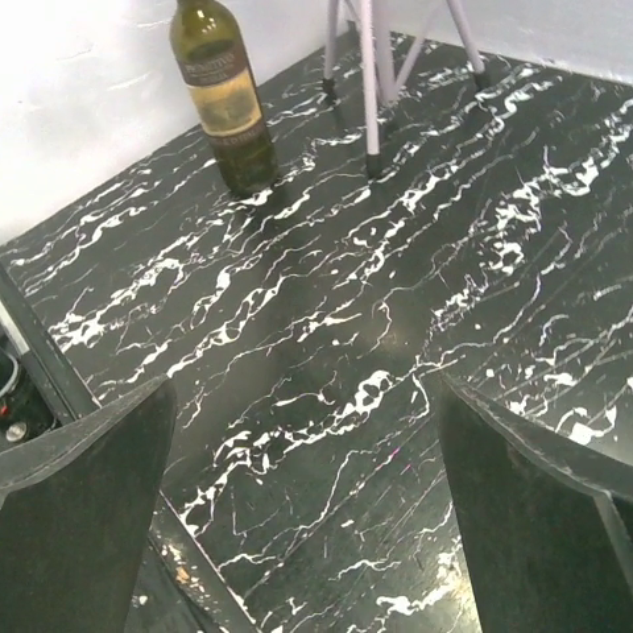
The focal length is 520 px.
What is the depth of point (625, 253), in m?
0.465
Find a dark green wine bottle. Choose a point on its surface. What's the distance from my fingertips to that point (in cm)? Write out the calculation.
Where the fingertips would meet: at (304, 390), depth ≈ 14.9 cm
Dark green wine bottle: at (207, 42), depth ≈ 50.8 cm
Ahead = object depth - fingertip depth = 50.8 - 14.9 = 35.9 cm
Right of the fingertips ≈ -9.9 cm
Down from the fingertips ≈ -29.6 cm
Total distance = √(ahead² + right² + down²) = √(35.9² + (-9.9)² + (-29.6)²) = 47.6 cm
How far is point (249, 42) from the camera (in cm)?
84.1
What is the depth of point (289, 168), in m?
0.665
